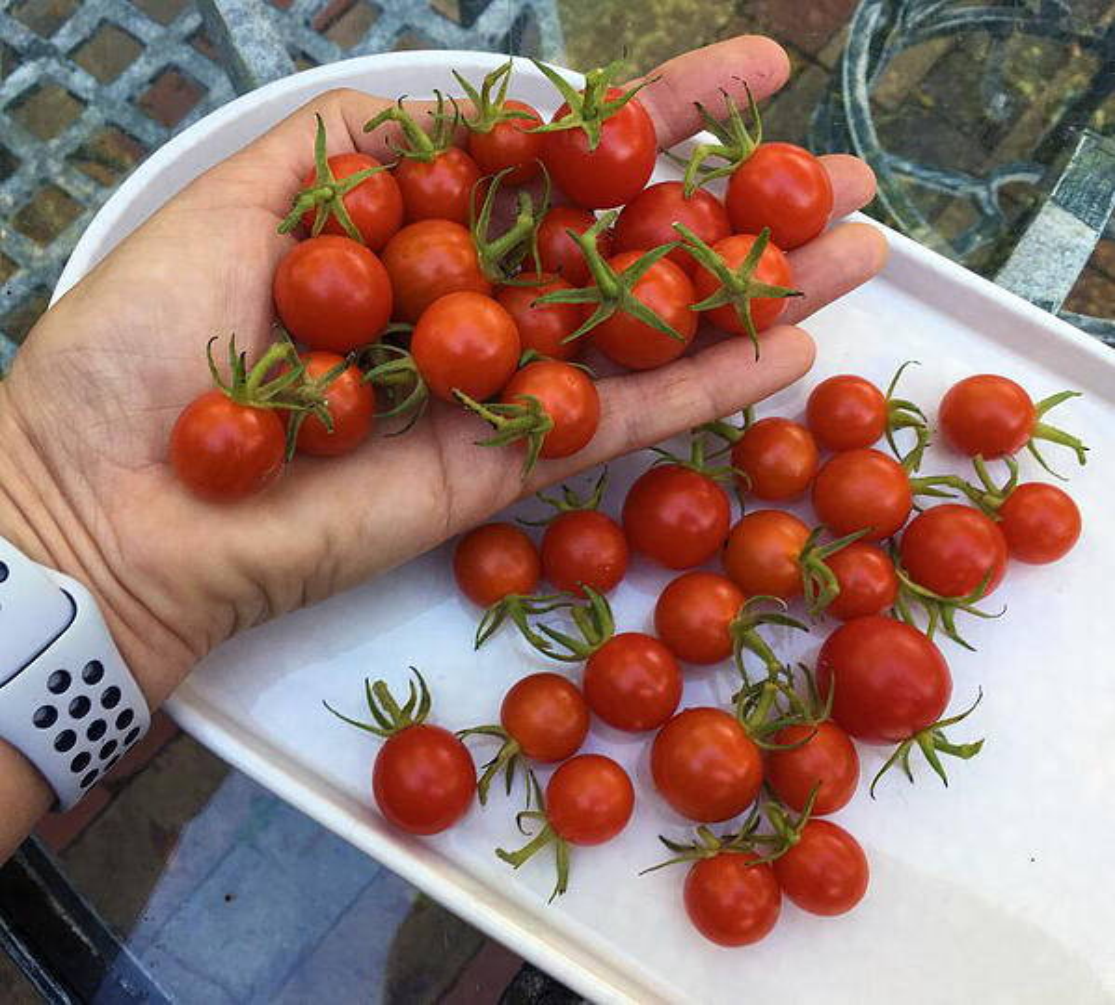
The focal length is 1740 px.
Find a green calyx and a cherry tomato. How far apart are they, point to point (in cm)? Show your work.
Green calyx: pixel (611, 283), depth ≈ 35.2 cm
Cherry tomato: pixel (883, 680), depth ≈ 36.7 cm
Difference across the image ≈ 10.0 cm
Depth difference = 36.7 − 35.2 = 1.5 cm
Distance = √(difference across the image² + depth difference²) = √(10.0² + 1.5²) = 10.1 cm
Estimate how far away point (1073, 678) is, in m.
0.393
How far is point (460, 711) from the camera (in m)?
0.387
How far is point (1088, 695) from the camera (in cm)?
39.2
